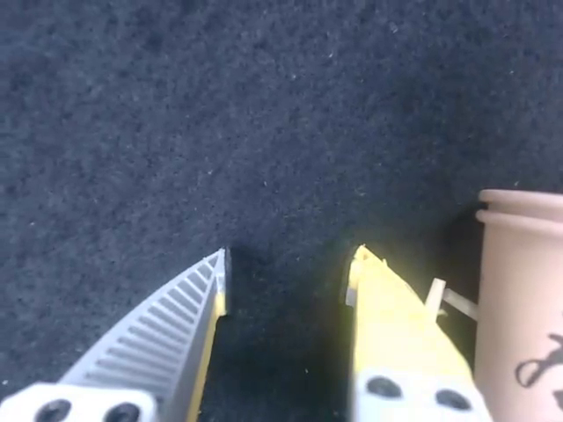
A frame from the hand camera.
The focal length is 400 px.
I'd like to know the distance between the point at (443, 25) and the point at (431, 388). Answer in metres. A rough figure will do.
Somewhere around 0.11 metres.
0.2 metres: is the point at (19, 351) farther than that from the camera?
No.
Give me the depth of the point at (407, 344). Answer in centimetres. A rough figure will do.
Its depth is about 9 centimetres.
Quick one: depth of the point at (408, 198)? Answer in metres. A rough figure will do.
About 0.13 metres.
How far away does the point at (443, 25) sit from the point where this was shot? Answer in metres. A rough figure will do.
0.13 metres or so.
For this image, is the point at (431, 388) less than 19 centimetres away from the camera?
Yes.
